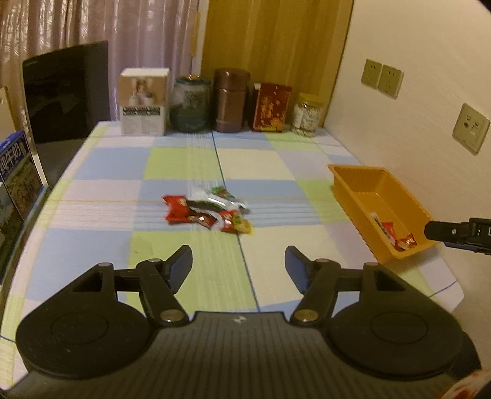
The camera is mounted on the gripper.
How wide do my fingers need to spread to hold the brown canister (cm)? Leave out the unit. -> 10
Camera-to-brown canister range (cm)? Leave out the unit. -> 61
